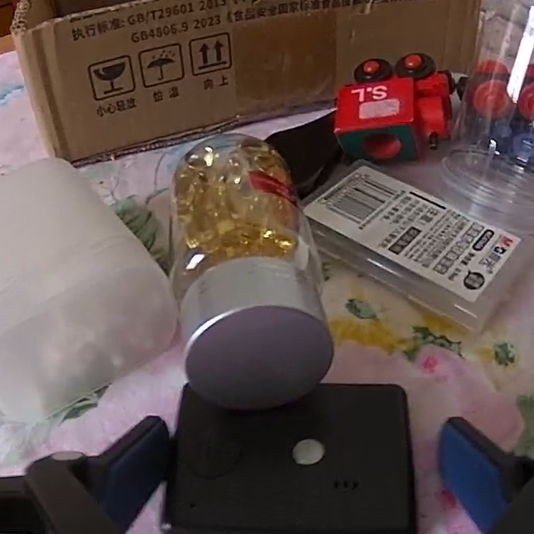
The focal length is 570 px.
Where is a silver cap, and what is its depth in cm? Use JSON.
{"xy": [256, 333], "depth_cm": 13.4}
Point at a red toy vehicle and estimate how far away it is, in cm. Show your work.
Location: (395, 111)
Edges: (336, 107), (450, 107)
Size in pixels = 450 - 336 = 114 px
True size ≈ 5.1 cm
Depth = focal length · true size / size in pixels = 570 · 5.1 / 114 = 25.5 cm
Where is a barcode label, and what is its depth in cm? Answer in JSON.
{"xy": [360, 196], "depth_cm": 22.5}
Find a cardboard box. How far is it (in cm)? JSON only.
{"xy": [154, 39], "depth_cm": 23.1}
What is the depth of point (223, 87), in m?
0.26
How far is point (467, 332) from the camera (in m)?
0.19
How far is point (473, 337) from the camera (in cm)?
18.8
